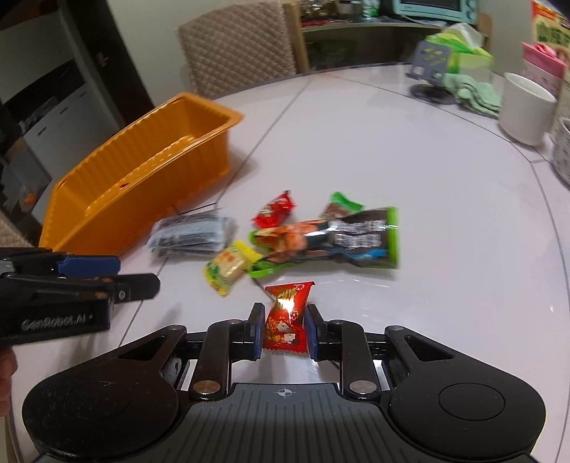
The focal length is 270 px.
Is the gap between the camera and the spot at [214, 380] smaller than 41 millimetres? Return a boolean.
false
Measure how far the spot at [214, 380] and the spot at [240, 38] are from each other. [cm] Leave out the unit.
113.7
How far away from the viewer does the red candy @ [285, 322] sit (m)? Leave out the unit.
0.137
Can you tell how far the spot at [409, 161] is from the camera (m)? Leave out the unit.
0.258
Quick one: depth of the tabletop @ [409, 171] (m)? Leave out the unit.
0.248
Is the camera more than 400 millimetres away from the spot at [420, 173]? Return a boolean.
false
